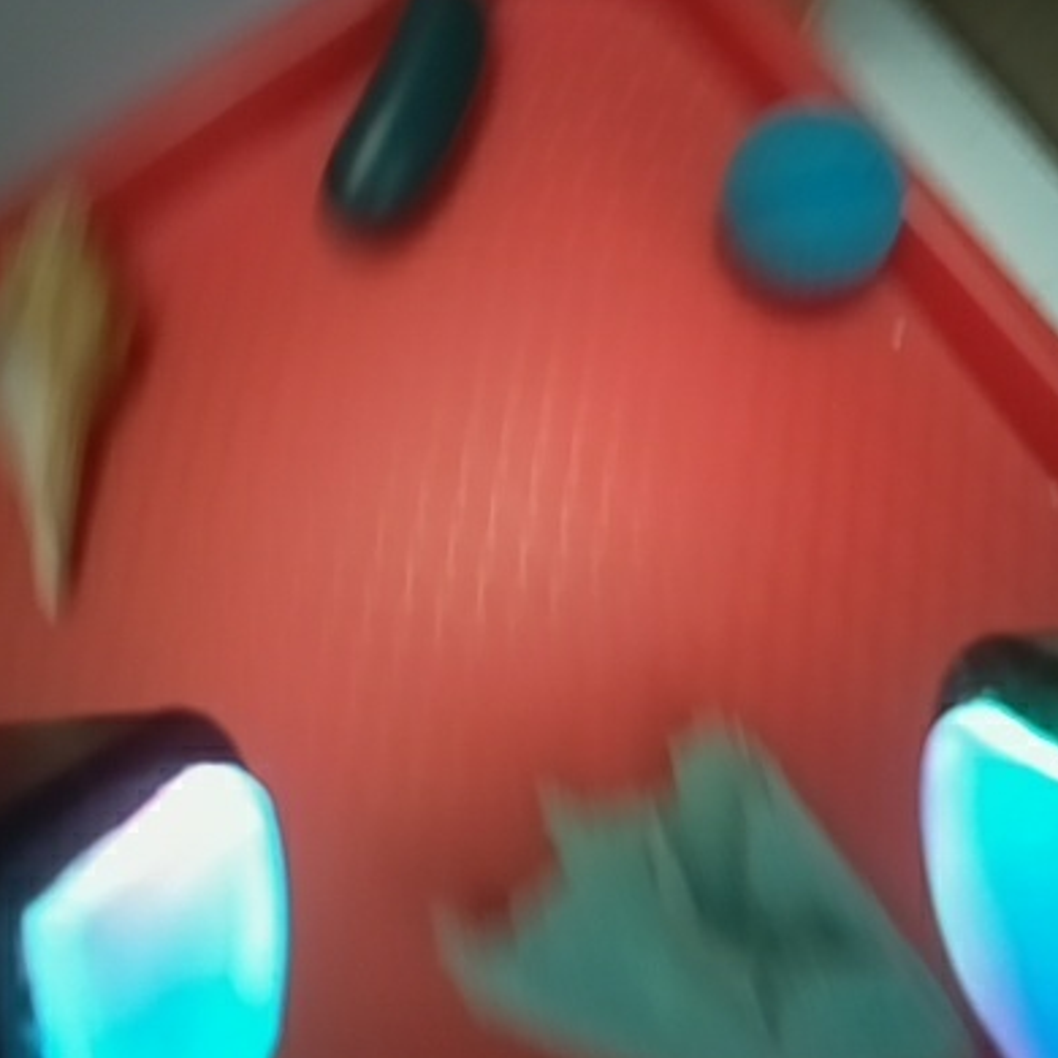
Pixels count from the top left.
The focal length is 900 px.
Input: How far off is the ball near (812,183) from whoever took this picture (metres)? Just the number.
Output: 0.185
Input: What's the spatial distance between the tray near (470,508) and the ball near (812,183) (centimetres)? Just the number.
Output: 10.4
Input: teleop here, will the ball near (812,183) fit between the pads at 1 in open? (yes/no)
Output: no
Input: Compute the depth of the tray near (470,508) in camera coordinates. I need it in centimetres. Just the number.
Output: 20.7
